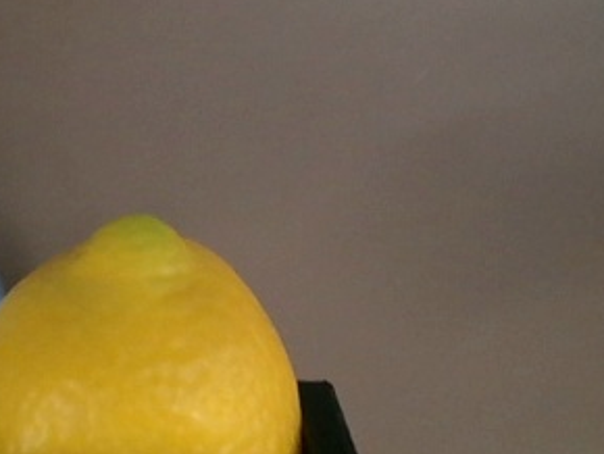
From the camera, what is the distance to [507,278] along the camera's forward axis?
39.5cm

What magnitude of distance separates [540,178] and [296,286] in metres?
0.122

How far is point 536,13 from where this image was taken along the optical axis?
37.1cm

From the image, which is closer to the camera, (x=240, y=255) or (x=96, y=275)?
(x=96, y=275)

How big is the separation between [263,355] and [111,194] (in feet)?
0.775

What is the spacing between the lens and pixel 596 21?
37.6 cm

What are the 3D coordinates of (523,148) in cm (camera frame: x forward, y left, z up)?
(38.3, -10.0, 3.7)

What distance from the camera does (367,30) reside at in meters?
0.361

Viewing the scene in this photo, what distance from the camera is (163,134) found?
0.357m

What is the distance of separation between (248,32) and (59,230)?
0.405ft

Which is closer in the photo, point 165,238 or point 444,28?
point 165,238

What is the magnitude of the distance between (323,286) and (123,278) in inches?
9.91

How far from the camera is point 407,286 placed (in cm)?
38.9

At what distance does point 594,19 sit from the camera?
1.232 feet

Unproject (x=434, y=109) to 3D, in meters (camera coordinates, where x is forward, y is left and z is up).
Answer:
(0.373, -0.059, 0.054)

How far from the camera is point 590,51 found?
0.378 meters

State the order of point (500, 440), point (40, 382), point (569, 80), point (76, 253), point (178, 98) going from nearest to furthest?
point (40, 382) → point (76, 253) → point (178, 98) → point (569, 80) → point (500, 440)
